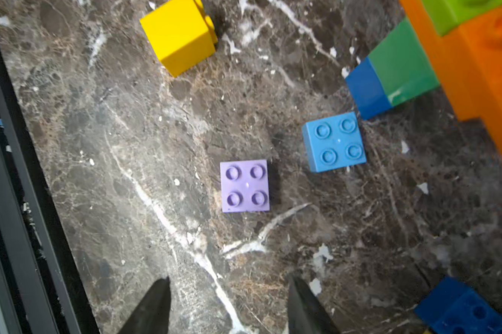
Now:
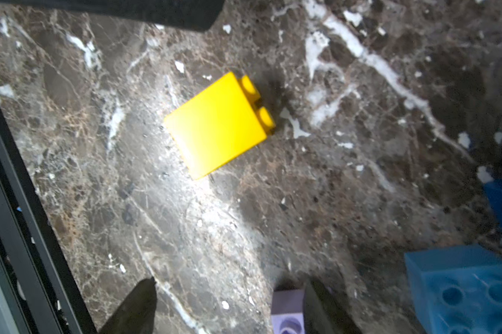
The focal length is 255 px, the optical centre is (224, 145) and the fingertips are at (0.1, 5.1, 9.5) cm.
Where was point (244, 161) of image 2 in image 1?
[196, 70]
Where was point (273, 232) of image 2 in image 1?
[215, 120]
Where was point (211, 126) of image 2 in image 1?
[172, 24]
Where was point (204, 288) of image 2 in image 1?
[160, 170]
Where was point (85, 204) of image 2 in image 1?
[64, 110]
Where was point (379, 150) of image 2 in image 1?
[285, 60]
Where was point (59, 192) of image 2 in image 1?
[41, 101]
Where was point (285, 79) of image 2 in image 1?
[225, 15]
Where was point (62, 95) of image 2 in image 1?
[54, 25]
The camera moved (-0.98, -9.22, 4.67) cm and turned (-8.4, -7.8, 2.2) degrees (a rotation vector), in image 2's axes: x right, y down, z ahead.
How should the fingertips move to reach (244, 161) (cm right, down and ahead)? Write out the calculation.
Match in image 1: (196, 70)
Lens distortion: small
With the camera's turn undone = (196, 70) rotated by (8.4, 7.8, -2.2) degrees = (227, 28)
Disparity in y = 28 − 161 = -133 px
Pixels from centre = 28 − 145 = -117 px
Depth = (focal length × move down − pixels from centre × move ahead) ÷ disparity = (255 × (-9.22) − (-117) × 4.67) ÷ (-133) = (-2351.1 − (-546.39)) ÷ (-133) = -1804.71 ÷ (-133) = 13.6 cm
Right of the camera = (x − centre x) × depth ÷ focal length = (244 − 224) × 13.6 ÷ 255 = 1.1 cm
Down from the camera = (y − centre y) × depth ÷ focal length = (161 − 145) × 13.6 ÷ 255 = 0.9 cm
Offset = (right, down, depth) − fingertips = (1.1, 0.9, 13.6) − (0.1, 5.1, 9.5) = (1.0, -4.2, 4.1) cm
Between the fingers? no
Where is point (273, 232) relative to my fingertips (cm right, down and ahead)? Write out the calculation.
Match in image 1: (215, 120)
Lens distortion: small
With the camera's turn undone = (215, 120) rotated by (8.4, 7.8, -2.2) degrees = (248, 81)
Disparity in y = 81 − 232 = -151 px
Pixels from centre = 81 − 145 = -64 px
Depth = (focal length × move down − pixels from centre × move ahead) ÷ disparity = (255 × (-9.22) − (-64) × 4.67) ÷ (-151) = (-2351.1 − (-298.88)) ÷ (-151) = -2052.22 ÷ (-151) = 13.6 cm
Right of the camera ≈ 2.6 cm
Down from the camera ≈ 4.3 cm
Offset = (right, down, depth) − fingertips = (2.6, 4.3, 13.6) − (0.1, 5.1, 9.5) = (2.5, -0.8, 4.1) cm
Between the fingers? no
